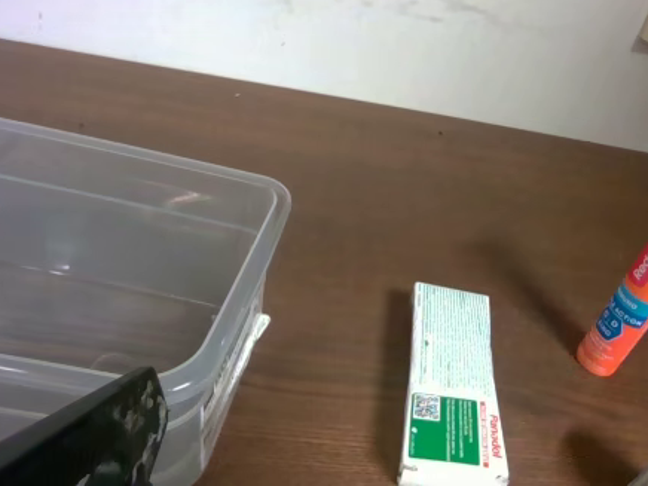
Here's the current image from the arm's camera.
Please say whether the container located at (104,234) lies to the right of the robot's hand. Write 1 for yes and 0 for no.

0

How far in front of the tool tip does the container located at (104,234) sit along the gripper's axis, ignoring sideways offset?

6.6 in.

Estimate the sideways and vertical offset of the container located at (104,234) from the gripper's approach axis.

6.5 in left; 2.0 in down.

